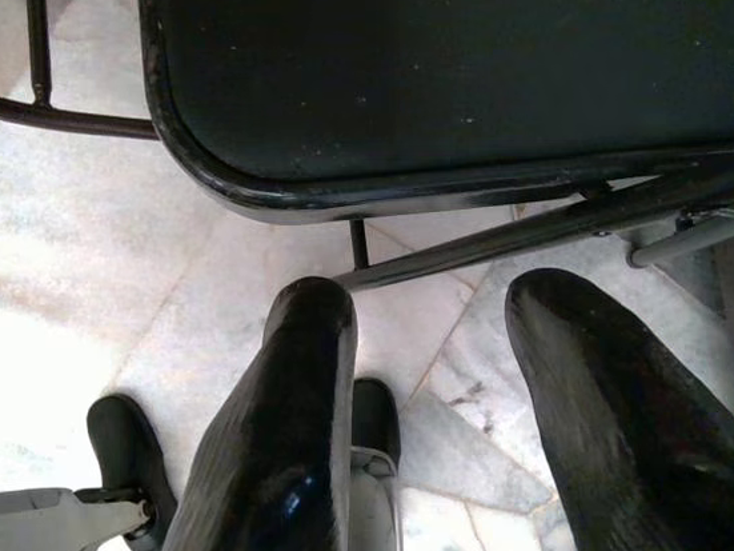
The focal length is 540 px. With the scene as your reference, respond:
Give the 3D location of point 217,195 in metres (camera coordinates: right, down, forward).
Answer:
(-0.077, -0.041, 0.277)

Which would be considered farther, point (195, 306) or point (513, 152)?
point (195, 306)

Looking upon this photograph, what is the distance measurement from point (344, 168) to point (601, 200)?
141 millimetres

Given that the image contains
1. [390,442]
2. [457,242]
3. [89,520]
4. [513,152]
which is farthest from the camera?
[390,442]

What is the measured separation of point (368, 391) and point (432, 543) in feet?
0.666

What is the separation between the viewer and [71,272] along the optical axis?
2.208ft

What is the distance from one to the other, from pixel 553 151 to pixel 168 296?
0.532 metres

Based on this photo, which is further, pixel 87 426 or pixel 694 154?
pixel 87 426

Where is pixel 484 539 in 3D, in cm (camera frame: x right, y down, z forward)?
(14.2, 32.0, 64.9)

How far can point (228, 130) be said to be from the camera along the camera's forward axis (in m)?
0.273

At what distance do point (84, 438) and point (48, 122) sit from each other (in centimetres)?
37.5

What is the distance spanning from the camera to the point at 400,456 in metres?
0.615

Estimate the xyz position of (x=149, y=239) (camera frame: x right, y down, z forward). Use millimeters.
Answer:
(-272, -45, 673)

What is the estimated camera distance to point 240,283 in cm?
66.7

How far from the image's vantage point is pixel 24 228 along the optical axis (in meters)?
0.679

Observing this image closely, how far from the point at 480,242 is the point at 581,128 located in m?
0.124

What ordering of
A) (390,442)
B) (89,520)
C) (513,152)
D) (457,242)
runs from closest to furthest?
(513,152), (457,242), (89,520), (390,442)

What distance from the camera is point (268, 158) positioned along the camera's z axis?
271 mm

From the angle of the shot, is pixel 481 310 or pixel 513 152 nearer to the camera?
pixel 513 152

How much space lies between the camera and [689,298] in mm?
668

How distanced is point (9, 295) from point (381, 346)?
0.472 meters

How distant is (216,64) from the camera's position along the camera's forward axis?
0.277 meters

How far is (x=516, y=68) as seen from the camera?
0.888 ft
